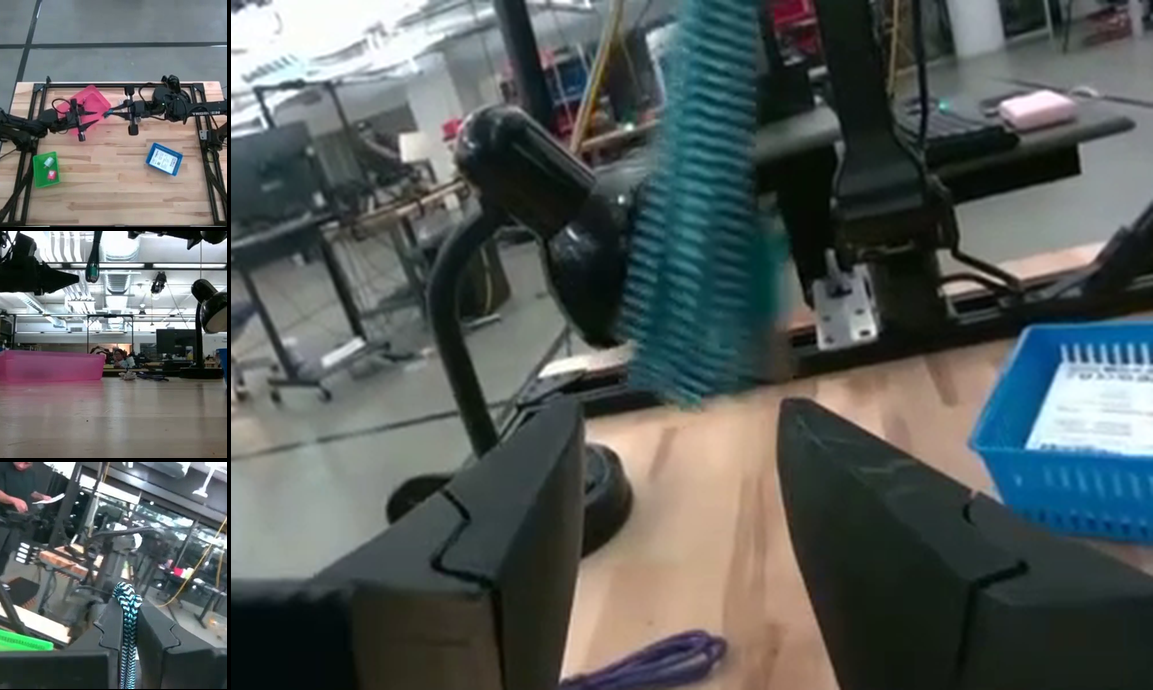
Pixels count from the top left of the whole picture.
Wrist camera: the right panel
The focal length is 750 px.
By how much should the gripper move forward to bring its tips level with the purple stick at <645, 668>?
18.8 cm.
